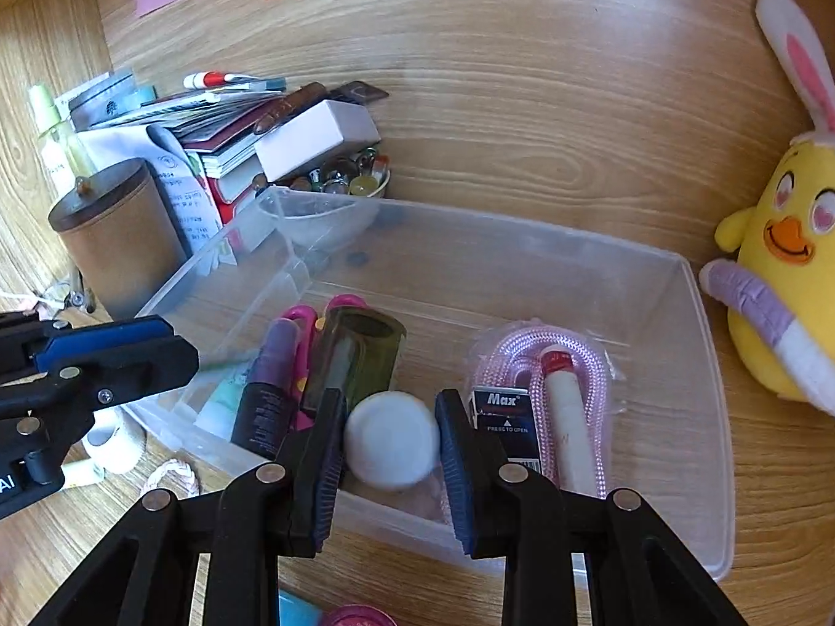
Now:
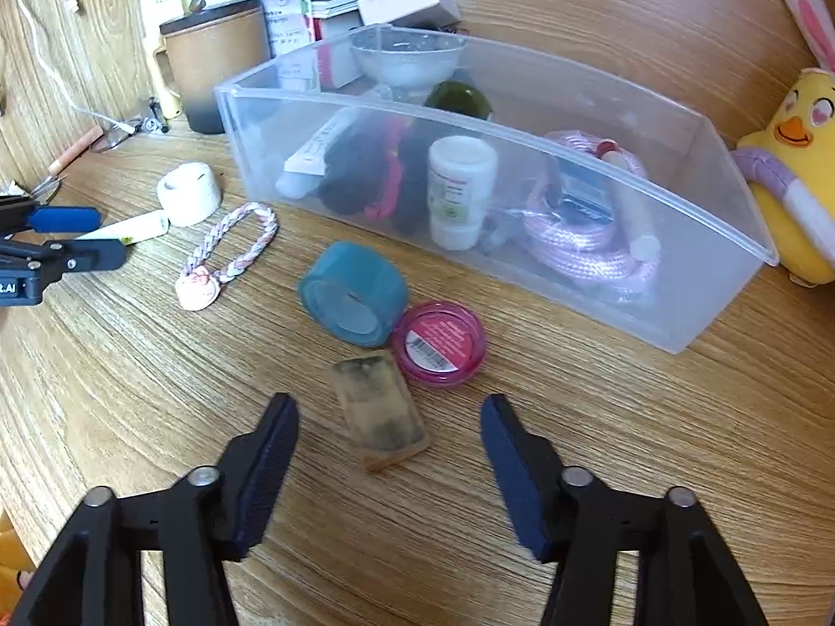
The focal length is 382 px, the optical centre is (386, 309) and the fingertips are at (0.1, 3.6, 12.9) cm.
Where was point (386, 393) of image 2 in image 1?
out of view
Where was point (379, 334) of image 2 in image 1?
out of view
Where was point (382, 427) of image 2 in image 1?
out of view
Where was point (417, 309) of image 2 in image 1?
[334, 614]
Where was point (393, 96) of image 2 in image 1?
[308, 268]
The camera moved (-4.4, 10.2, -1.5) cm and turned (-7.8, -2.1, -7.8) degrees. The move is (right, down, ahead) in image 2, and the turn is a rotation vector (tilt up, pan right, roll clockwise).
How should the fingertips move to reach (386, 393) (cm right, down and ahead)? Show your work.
In image 1: out of view, so can't triangulate
Depth ≈ 12.7 cm
Right of the camera = (x − centre x) × depth ÷ focal length = (386 − 386) × 12.7 ÷ 382 = 0.0 cm
Down from the camera = (y − centre y) × depth ÷ focal length = (393 − 309) × 12.7 ÷ 382 = 2.8 cm
Offset = (right, down, depth) − fingertips = (0.0, 2.8, 12.7) − (0.1, 3.6, 12.9) = (-0.1, -0.8, -0.2) cm
If I closed now, would that point be between the fingertips? yes
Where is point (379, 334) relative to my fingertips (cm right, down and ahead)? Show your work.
In image 1: out of view, so can't triangulate
Depth ≈ 13.7 cm
Right of the camera = (x − centre x) × depth ÷ focal length = (379 − 386) × 13.7 ÷ 382 = -0.3 cm
Down from the camera = (y − centre y) × depth ÷ focal length = (334 − 309) × 13.7 ÷ 382 = 0.9 cm
Offset = (right, down, depth) − fingertips = (-0.3, 0.9, 13.7) − (0.1, 3.6, 12.9) = (-0.4, -2.7, 0.8) cm
If I closed now, would that point be between the fingertips? no
